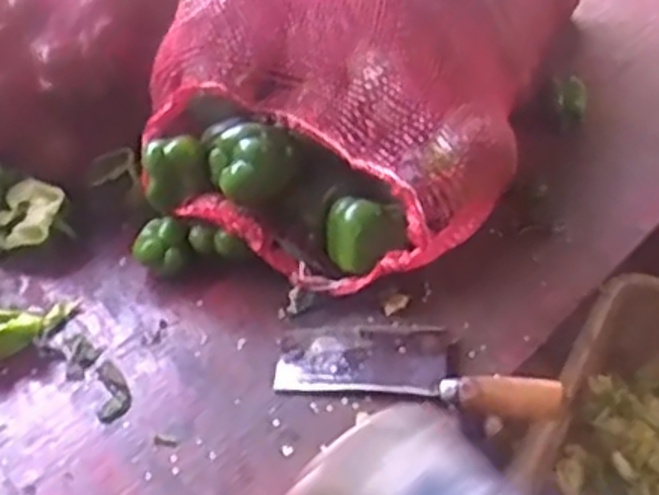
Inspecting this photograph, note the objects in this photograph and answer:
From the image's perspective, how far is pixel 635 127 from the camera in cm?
112.5

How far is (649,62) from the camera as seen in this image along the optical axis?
1.266 meters

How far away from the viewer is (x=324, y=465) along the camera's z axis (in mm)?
486

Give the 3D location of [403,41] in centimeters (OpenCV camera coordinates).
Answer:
(7.7, -21.2, 87.8)

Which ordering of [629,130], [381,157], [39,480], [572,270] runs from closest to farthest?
[39,480] < [381,157] < [572,270] < [629,130]

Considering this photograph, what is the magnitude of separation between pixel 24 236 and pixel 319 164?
1.123 ft

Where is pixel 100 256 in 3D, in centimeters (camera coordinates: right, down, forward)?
(-26.2, 0.9, 99.4)

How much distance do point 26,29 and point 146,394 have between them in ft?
1.485

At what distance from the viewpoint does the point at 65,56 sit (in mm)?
979

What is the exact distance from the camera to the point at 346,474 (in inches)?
18.95

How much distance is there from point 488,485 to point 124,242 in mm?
623

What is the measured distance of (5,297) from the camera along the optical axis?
0.953 meters

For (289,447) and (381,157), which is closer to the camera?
(289,447)

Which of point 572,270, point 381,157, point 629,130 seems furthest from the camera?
point 629,130

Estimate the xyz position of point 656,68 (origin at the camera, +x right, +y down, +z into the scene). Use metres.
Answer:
(0.477, -0.262, 1.258)

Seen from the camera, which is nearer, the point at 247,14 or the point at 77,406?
the point at 77,406

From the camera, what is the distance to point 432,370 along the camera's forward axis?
0.827 metres

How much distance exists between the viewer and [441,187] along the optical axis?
83.5cm

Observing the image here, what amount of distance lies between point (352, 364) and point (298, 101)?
0.279m

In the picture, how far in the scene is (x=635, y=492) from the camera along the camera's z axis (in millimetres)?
919

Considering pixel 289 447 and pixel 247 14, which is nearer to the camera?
pixel 289 447

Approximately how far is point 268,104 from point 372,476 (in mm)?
528
